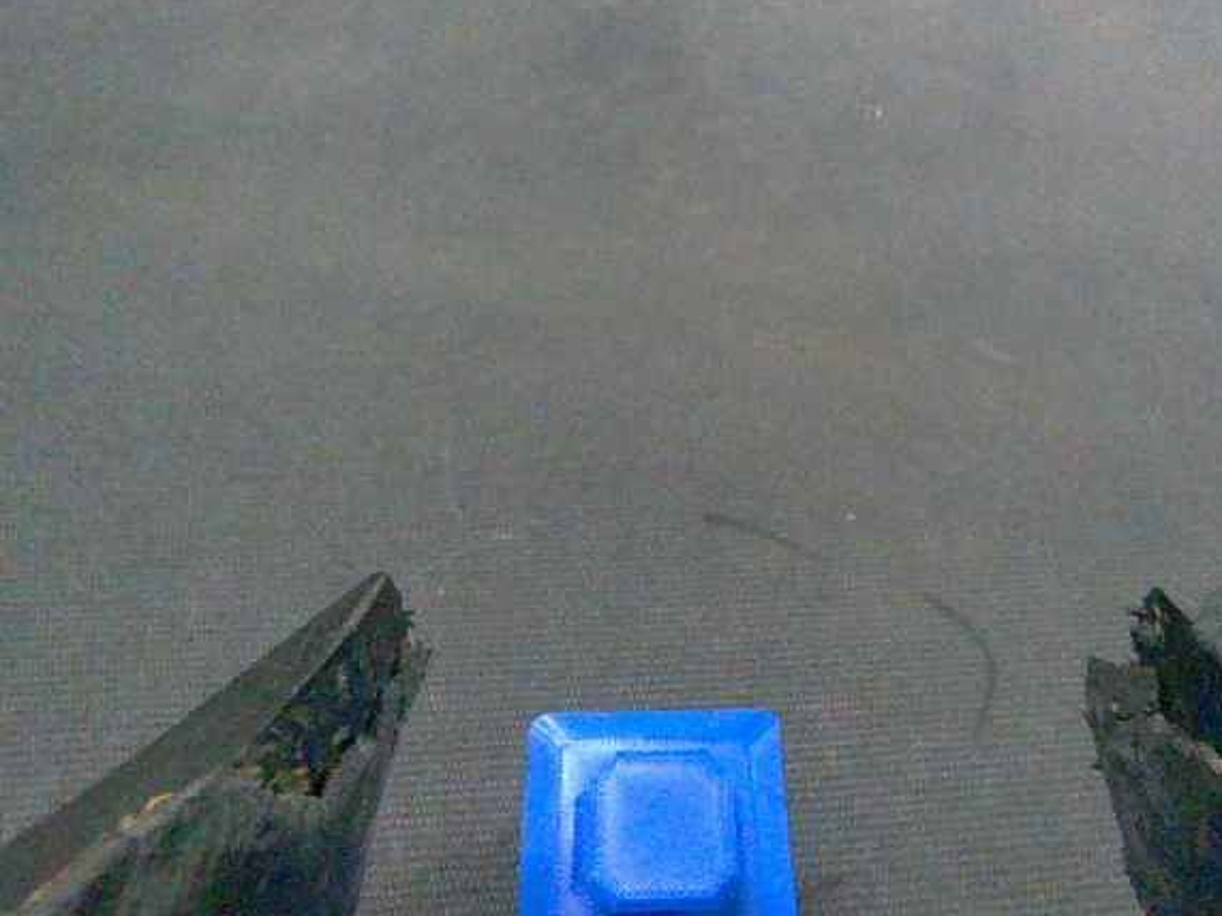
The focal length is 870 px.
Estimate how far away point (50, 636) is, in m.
0.230
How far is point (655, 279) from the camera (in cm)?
34.4
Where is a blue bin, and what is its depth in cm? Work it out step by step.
Pixel: (653, 810)
Endpoints: (525, 813), (786, 813)
Span in the image = 786 − 525 = 261 px
Actual span ≈ 4.0 cm
Depth = focal length × actual span ÷ span in the image = 870 × 4.0 ÷ 261 = 13.3 cm
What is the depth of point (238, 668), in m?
0.229
